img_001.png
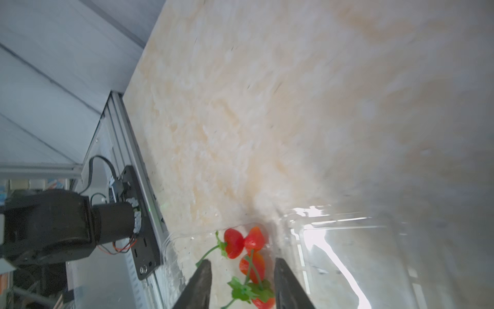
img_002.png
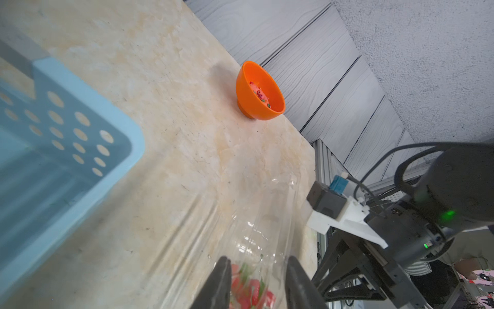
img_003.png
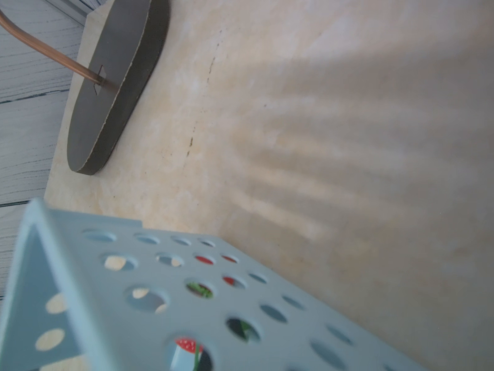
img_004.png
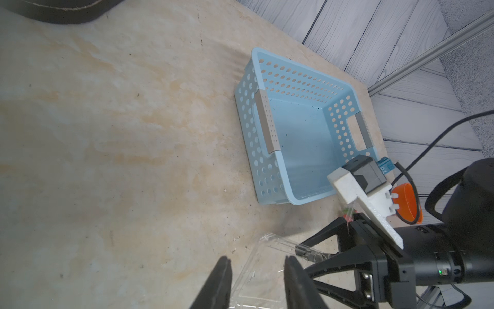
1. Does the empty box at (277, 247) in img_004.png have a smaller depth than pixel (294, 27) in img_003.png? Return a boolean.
False
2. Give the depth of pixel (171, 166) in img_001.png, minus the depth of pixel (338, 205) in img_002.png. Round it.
10 cm.
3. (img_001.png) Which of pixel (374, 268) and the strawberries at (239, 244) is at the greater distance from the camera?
The strawberries at (239, 244).
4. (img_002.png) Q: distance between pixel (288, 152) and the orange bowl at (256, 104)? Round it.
About 16 cm.
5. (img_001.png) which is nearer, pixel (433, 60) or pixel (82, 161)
Pixel (433, 60).
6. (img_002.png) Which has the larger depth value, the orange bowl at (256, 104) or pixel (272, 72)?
Pixel (272, 72).
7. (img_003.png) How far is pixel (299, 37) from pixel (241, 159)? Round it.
About 6 cm.
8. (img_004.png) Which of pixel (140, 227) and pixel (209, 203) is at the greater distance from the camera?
Pixel (209, 203).
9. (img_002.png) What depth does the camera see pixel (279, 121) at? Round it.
About 44 cm.
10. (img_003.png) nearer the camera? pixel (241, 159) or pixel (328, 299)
Pixel (328, 299).
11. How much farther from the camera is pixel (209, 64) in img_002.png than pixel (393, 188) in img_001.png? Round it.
21 cm.
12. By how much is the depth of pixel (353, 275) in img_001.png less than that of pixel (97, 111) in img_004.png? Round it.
5 cm.
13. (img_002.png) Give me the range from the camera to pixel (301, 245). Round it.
About 30 cm.
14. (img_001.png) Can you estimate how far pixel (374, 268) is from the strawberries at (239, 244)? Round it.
About 11 cm.
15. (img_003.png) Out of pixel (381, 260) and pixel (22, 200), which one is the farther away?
Pixel (22, 200).
